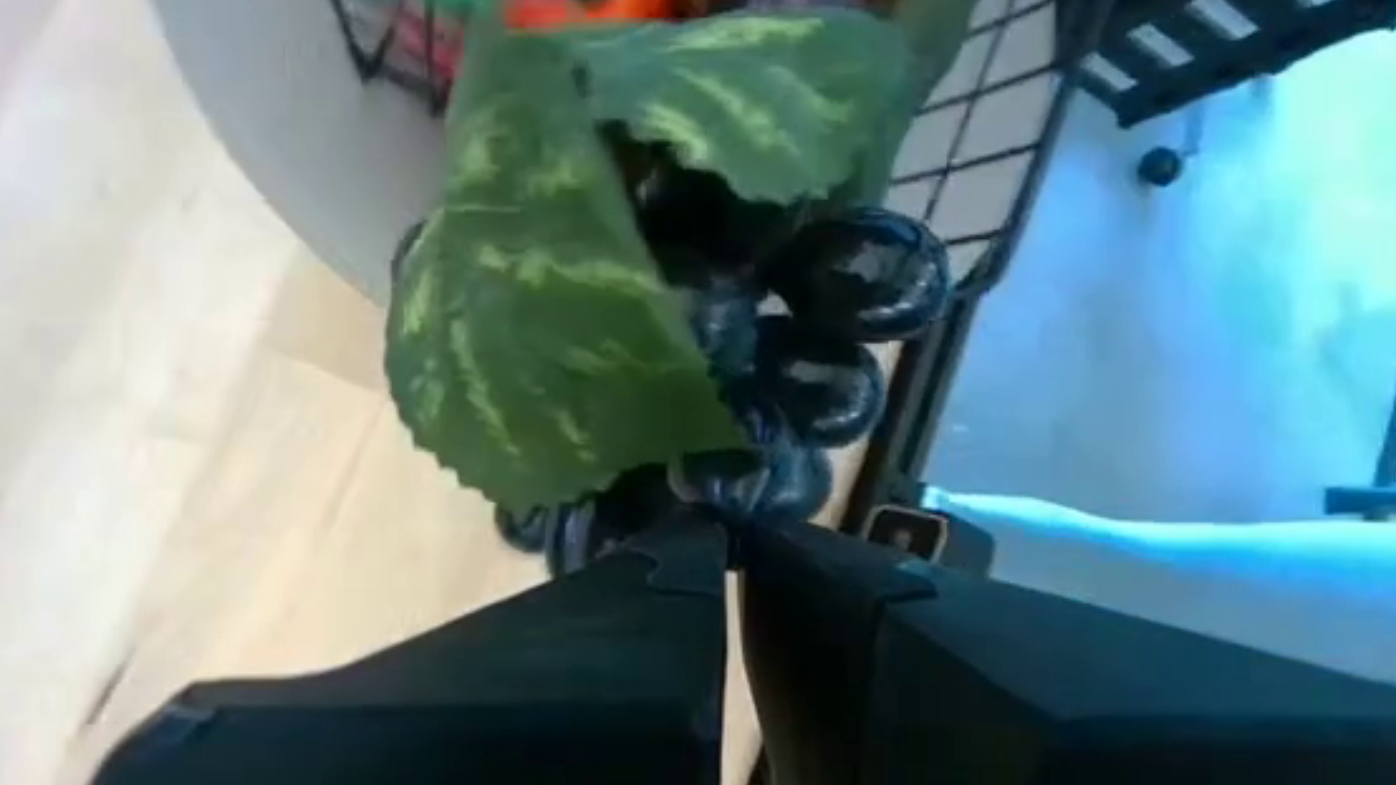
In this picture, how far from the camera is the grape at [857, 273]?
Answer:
Approximately 112 millimeters.
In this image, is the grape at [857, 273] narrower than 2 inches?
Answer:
Yes.
